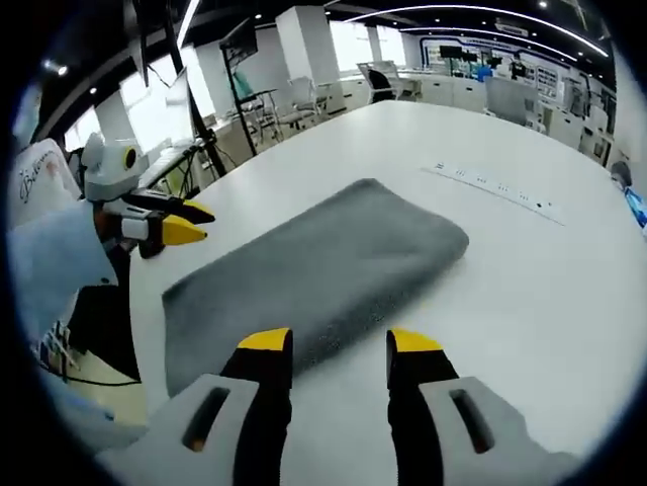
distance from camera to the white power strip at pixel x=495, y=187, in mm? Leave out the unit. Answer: 277
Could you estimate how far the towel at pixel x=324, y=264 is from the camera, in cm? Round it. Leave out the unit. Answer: 22
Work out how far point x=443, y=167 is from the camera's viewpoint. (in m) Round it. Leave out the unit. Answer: 0.34
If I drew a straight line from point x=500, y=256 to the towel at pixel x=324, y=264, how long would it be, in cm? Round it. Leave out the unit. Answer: 21
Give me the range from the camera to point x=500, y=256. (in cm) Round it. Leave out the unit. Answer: 19
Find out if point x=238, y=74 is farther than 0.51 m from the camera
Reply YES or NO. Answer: YES
